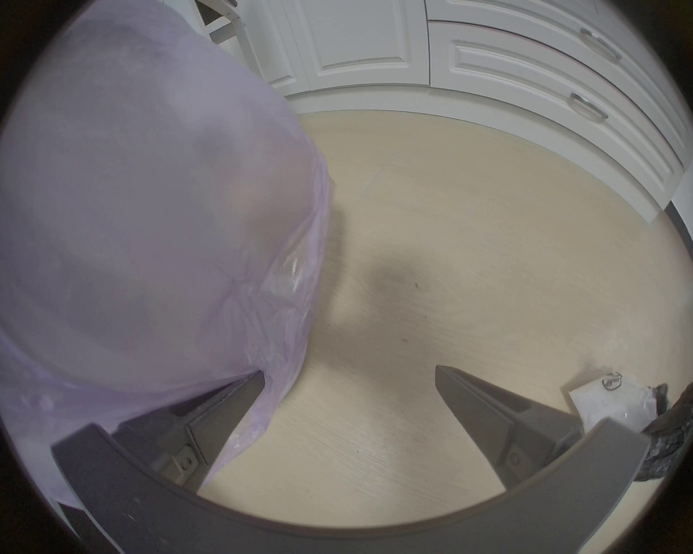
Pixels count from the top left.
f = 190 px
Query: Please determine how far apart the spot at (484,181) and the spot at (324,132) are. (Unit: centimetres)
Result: ~42.1 centimetres
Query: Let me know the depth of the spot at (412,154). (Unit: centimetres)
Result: Approximately 30.7 centimetres.
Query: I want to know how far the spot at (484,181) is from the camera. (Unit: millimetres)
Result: It's roughly 242 millimetres from the lens.
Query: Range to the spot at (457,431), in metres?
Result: Around 0.118 metres.
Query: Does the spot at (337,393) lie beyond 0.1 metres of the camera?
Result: Yes
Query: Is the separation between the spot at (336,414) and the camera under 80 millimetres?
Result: No
